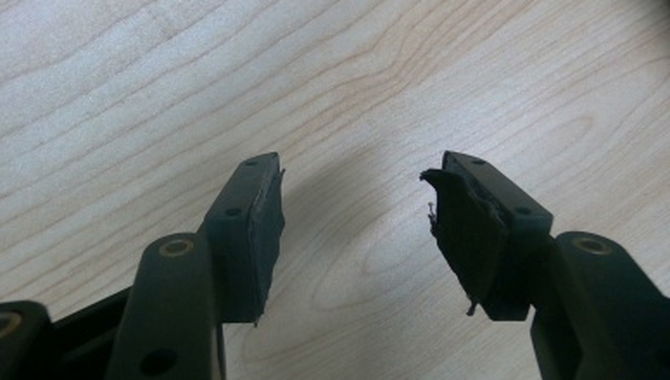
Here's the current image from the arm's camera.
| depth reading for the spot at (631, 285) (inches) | 2.4 |
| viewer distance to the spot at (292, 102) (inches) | 5.0 |
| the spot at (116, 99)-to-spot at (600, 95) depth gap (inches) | 1.0 |
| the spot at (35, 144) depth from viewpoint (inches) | 4.6 |
